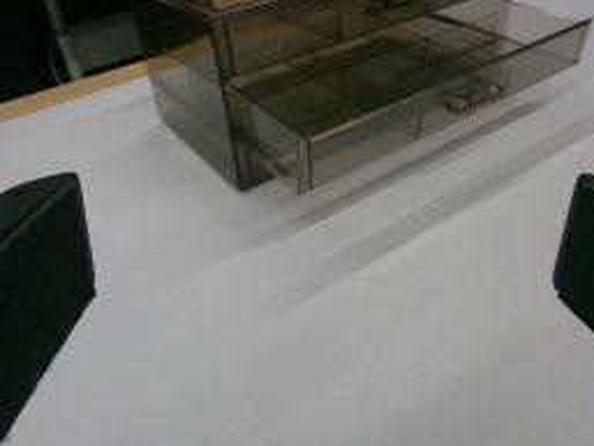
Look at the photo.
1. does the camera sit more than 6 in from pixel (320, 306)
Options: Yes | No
Yes
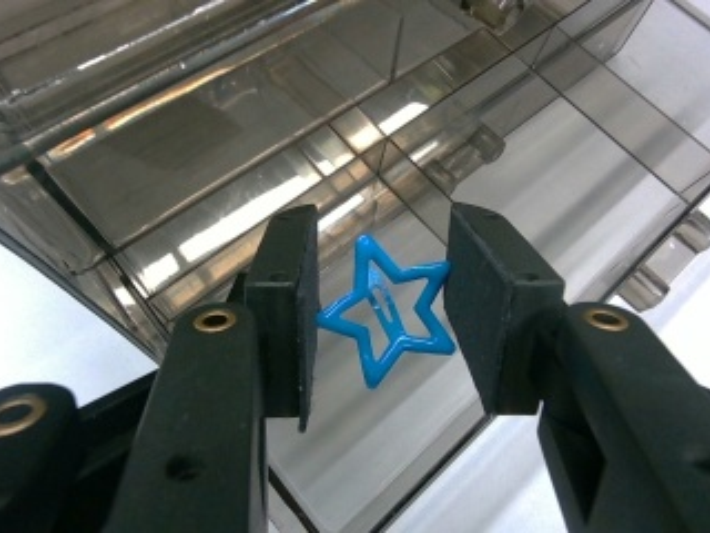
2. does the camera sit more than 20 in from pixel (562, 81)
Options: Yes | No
No
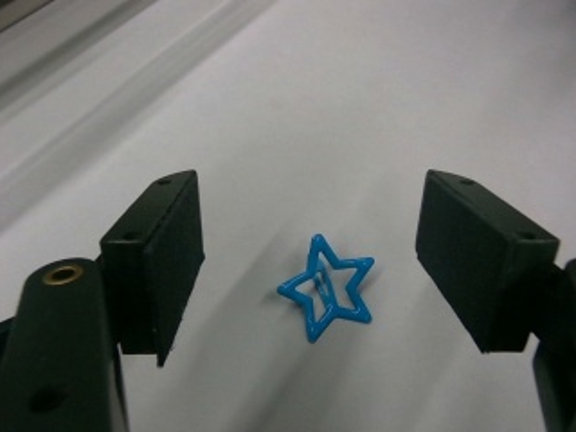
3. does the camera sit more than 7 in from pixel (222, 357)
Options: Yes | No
No
